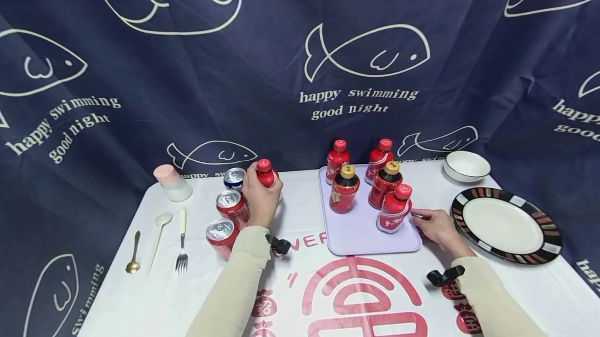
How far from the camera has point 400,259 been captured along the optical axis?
52.7cm

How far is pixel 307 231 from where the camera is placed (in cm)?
58.6

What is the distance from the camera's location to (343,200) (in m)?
0.57

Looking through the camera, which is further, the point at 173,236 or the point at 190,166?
the point at 190,166

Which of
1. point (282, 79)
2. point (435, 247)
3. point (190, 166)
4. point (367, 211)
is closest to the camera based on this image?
point (282, 79)

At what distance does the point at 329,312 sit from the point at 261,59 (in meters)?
0.54

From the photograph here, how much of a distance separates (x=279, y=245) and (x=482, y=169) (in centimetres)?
58.1

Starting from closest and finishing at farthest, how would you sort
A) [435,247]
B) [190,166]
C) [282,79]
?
[282,79] < [435,247] < [190,166]

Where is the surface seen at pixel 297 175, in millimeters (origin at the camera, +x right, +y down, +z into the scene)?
(-8, 22, 722)

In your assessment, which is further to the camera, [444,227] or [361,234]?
[361,234]

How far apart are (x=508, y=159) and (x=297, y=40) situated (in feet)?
2.10

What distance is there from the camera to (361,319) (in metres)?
0.45

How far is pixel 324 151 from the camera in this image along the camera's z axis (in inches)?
25.93

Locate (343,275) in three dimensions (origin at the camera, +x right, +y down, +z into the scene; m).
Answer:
(0.092, 0.252, 0.505)

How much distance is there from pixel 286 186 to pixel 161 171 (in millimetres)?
322

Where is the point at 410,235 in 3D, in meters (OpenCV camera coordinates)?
(0.258, 0.173, 0.558)

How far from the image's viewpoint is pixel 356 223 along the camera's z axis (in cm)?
59.4

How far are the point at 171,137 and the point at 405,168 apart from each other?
0.66 meters

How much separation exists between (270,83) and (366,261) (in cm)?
46.3

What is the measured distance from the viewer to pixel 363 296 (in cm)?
47.2

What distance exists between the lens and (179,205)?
659 mm

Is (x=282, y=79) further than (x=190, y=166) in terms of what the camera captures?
No

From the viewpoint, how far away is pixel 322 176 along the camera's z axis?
0.70m
